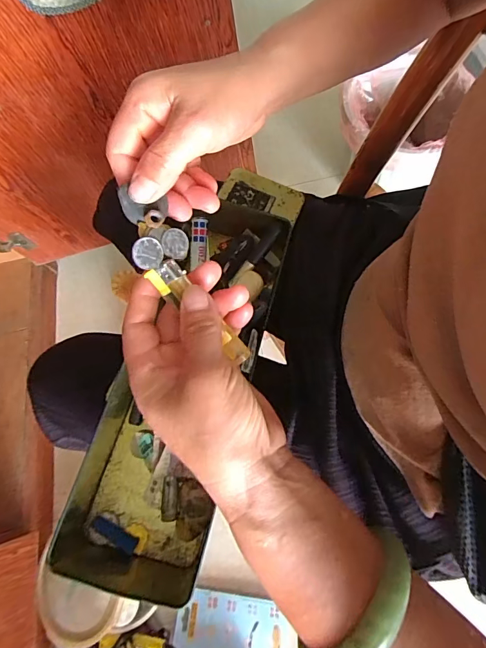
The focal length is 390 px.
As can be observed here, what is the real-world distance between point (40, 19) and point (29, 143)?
196 mm

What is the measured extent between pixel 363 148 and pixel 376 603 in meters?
0.41

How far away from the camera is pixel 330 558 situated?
0.20 metres

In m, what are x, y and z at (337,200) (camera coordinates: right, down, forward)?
(0.119, -0.158, 0.464)

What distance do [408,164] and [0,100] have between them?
0.62m

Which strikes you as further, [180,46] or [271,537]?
[180,46]

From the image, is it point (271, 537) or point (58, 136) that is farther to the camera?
point (58, 136)

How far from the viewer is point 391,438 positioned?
0.31m

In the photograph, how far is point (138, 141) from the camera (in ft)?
0.72

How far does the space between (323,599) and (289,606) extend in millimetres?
17

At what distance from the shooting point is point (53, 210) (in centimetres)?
70.9

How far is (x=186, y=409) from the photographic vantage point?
20.9 cm

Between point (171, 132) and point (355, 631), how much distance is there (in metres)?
0.25

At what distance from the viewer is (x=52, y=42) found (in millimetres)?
423

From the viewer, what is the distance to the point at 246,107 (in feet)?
0.69

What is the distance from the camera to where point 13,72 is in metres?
0.45

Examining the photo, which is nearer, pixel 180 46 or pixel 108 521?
pixel 108 521

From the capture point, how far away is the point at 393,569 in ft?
0.67

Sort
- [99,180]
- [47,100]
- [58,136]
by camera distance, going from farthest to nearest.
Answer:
[99,180], [58,136], [47,100]

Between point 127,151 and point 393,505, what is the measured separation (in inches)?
12.50

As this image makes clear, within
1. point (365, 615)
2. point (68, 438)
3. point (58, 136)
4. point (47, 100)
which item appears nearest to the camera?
point (365, 615)

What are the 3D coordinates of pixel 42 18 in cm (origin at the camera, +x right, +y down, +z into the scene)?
(-22.1, -33.8, 39.3)

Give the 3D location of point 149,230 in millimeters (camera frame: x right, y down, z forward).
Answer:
(-54, -58, 231)
